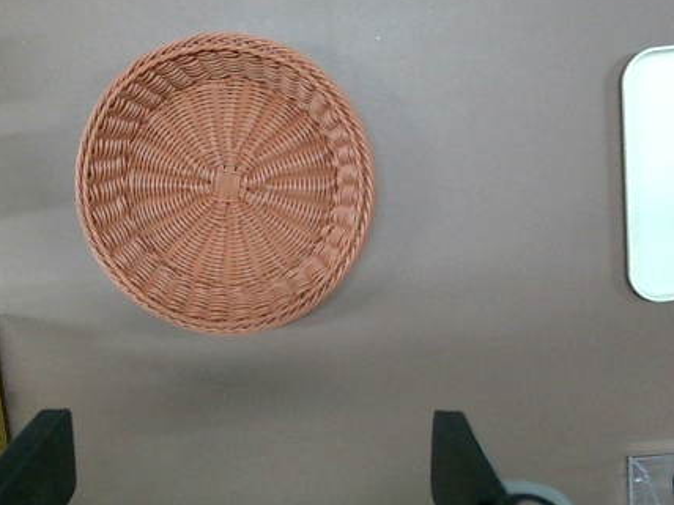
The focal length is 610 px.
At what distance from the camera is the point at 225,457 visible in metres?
0.696

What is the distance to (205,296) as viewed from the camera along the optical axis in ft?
2.082

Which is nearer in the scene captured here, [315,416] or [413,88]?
[413,88]

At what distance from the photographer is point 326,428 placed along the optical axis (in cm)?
69.3

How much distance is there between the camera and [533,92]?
0.635 metres

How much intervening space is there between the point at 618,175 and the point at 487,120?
151 millimetres

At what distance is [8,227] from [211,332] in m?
0.256

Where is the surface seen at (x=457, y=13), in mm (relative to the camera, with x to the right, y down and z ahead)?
(122, -244, 618)

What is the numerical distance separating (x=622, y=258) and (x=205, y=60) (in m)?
0.482

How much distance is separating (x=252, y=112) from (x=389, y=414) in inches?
14.28

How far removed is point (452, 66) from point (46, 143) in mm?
434

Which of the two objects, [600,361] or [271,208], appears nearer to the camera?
[271,208]

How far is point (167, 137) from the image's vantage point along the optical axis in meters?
0.618

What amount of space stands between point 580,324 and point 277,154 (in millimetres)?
375

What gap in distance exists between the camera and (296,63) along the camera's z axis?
56.8cm

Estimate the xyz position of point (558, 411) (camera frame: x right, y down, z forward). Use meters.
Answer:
(0.244, 0.176, 0.698)

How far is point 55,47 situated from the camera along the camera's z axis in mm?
609

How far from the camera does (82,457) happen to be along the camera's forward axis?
69.0 cm

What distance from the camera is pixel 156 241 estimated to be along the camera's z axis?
63.6 cm

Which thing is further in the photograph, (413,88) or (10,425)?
(10,425)

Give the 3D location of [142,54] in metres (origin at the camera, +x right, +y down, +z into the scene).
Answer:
(-0.202, -0.206, 0.613)
